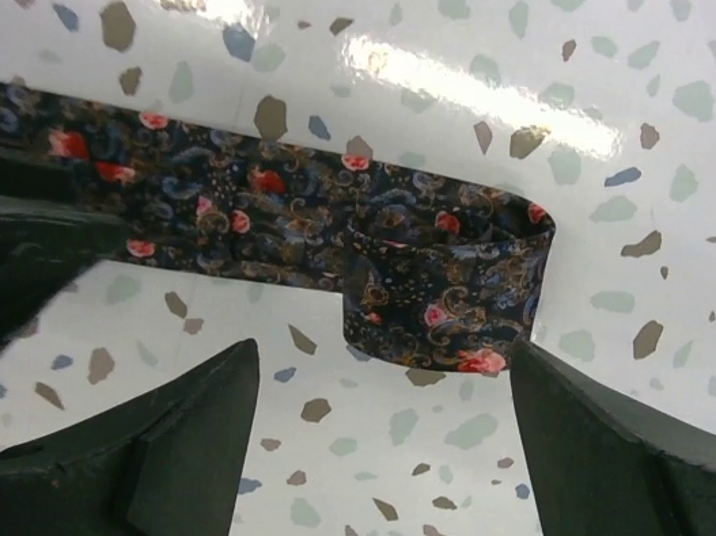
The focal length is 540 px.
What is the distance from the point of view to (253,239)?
0.772ft

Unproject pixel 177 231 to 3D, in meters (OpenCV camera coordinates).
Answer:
(-0.078, -0.016, 0.236)

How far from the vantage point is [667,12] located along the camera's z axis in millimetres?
214

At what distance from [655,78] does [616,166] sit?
0.04 metres

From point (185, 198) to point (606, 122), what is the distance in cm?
18.2

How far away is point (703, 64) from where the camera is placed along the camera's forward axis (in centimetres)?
21.8

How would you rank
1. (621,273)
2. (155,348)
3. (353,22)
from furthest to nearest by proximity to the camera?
(155,348), (621,273), (353,22)

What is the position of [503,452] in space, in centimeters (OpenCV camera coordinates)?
(7.5, 9.6, 26.9)

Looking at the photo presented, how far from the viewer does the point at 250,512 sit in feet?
0.94

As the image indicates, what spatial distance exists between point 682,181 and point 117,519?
24.8cm

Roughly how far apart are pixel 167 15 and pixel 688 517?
24.2 centimetres

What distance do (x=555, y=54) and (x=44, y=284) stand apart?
20.8cm

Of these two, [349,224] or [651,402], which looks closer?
[349,224]

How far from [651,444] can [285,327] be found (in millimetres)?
199

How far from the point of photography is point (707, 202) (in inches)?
9.13

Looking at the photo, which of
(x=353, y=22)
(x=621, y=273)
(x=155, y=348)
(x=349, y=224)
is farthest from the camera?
(x=155, y=348)

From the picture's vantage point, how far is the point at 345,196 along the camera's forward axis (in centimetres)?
23.6

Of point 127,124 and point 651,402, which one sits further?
point 651,402

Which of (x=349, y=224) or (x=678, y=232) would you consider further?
(x=678, y=232)

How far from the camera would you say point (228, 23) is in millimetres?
225

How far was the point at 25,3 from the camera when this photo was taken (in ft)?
0.74

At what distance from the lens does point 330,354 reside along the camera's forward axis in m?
0.26

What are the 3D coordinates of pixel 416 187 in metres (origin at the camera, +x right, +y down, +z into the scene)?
(0.026, -0.035, 0.234)
